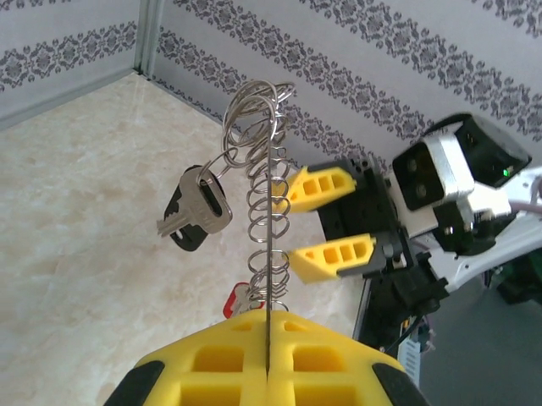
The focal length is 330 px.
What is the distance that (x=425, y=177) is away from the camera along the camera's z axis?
0.21 meters

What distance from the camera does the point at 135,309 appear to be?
18.27 inches

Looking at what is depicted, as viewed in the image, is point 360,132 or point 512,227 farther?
point 360,132

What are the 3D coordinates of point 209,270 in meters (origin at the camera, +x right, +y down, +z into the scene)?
(-0.092, 0.106, 0.548)

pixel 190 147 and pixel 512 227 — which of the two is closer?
pixel 512 227

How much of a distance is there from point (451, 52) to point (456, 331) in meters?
0.55

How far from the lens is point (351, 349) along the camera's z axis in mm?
69

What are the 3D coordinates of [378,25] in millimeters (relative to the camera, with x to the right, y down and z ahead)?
(220, -349, 638)

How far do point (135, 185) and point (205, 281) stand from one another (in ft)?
0.73

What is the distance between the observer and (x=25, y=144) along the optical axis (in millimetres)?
572

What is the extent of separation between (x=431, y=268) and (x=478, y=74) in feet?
1.28

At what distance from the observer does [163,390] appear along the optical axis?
5.6cm

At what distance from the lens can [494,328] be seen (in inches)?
27.88

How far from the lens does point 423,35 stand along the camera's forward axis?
620mm

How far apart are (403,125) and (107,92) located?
661 mm

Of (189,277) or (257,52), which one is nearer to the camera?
(189,277)

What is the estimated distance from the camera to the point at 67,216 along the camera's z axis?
514mm

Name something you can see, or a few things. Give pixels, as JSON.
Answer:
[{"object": "black tag", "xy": [188, 238]}]
